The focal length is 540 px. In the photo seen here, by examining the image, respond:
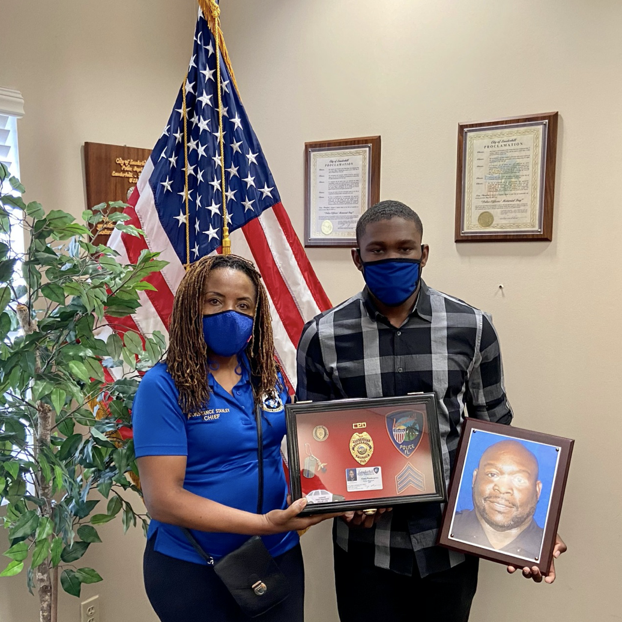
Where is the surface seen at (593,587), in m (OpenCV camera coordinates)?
(0.94, 0.92, 1.81)

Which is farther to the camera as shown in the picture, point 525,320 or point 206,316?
point 525,320

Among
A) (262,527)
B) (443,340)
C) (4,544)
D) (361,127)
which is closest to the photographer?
(262,527)

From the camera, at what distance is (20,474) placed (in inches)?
51.7

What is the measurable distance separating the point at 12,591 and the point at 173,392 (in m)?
1.18

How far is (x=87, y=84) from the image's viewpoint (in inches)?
73.7

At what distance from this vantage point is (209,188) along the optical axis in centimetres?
175

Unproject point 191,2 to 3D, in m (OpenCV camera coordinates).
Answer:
(-0.49, -1.28, 2.24)

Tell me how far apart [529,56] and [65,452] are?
182 cm

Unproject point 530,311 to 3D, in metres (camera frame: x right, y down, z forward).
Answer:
(0.74, 0.00, 1.84)

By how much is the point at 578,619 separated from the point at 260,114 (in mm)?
2207

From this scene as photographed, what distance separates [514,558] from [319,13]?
1.95m

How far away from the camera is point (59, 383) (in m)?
1.19

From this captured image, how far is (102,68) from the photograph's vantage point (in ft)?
6.31

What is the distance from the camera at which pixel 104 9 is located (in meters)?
1.91

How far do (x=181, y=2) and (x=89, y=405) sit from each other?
5.41ft

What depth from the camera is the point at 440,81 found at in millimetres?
1905

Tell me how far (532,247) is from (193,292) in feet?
3.91

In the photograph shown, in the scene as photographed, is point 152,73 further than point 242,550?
Yes

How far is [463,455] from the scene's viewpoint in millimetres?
1275

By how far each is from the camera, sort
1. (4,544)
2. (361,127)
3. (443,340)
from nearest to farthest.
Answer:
(443,340) → (4,544) → (361,127)

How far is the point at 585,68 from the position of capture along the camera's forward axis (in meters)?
1.70
